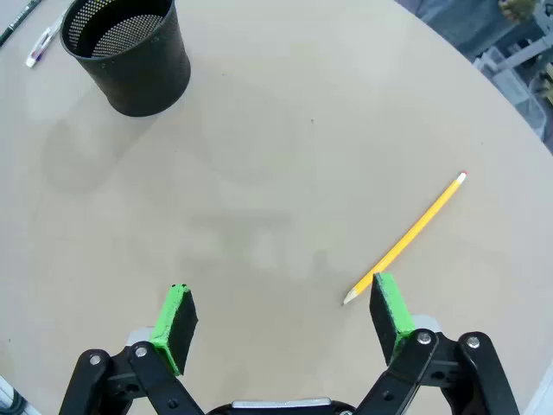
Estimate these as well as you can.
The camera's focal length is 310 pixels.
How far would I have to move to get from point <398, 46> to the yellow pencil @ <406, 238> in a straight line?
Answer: approximately 0.202 m
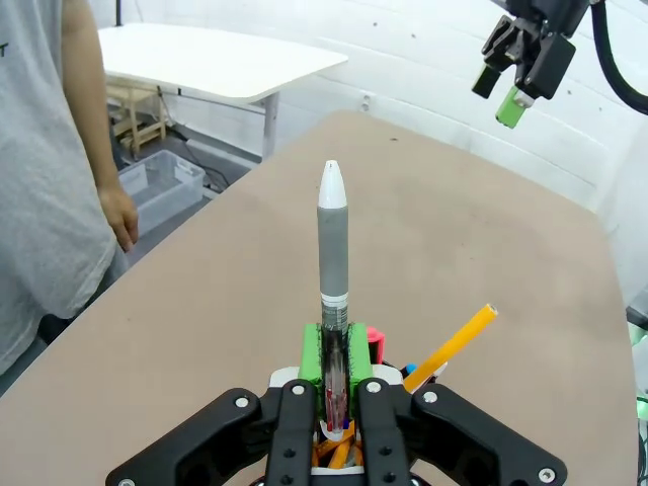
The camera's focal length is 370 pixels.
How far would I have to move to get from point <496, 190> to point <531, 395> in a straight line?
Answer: approximately 0.369 m
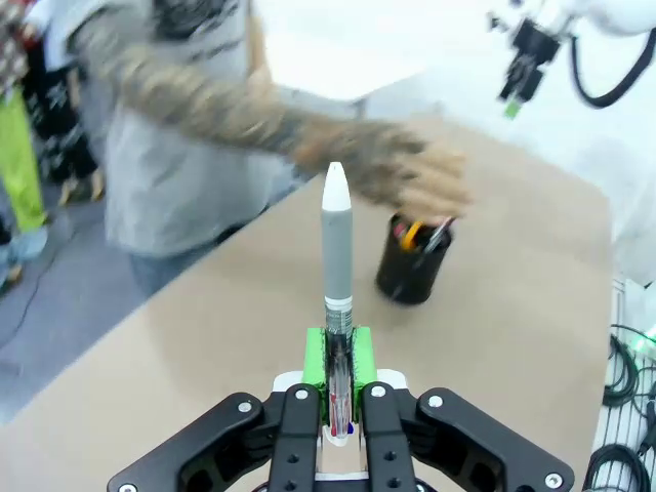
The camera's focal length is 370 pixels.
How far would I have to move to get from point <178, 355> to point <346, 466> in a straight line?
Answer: approximately 0.229 m
